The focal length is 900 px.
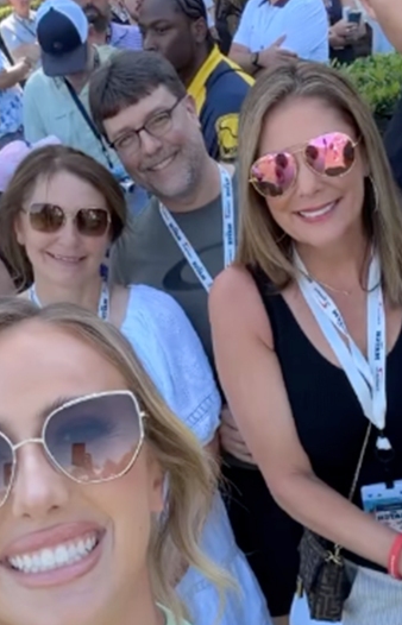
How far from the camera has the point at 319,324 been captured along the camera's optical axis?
6.41 feet

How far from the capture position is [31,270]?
2650 millimetres

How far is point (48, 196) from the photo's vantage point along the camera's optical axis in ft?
7.97

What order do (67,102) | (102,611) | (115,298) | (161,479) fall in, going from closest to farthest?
(102,611)
(161,479)
(115,298)
(67,102)

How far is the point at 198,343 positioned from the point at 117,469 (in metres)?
1.22

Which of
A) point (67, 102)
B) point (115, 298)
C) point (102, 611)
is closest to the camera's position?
point (102, 611)

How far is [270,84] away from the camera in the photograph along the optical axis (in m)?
1.97

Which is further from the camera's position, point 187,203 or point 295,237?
point 187,203

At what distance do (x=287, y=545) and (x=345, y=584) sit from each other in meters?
0.51

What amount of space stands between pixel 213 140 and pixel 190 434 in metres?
2.00

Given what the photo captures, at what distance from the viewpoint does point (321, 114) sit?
1925 millimetres

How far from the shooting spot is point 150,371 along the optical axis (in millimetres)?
2280

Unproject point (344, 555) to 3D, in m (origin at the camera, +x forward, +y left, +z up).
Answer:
(2.03, -0.33, -0.55)

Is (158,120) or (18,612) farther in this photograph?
(158,120)

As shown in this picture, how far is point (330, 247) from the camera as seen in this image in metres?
1.98

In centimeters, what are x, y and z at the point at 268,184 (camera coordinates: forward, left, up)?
(193, -14, 27)

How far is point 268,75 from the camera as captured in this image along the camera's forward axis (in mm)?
2004

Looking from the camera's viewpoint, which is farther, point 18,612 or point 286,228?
point 286,228

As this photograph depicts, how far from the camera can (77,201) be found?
2432 millimetres

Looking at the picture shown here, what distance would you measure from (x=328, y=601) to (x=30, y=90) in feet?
11.0

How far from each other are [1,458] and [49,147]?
1494mm

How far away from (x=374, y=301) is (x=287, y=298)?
191mm

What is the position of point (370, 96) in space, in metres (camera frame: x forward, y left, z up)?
(5.45, -1.03, 1.32)
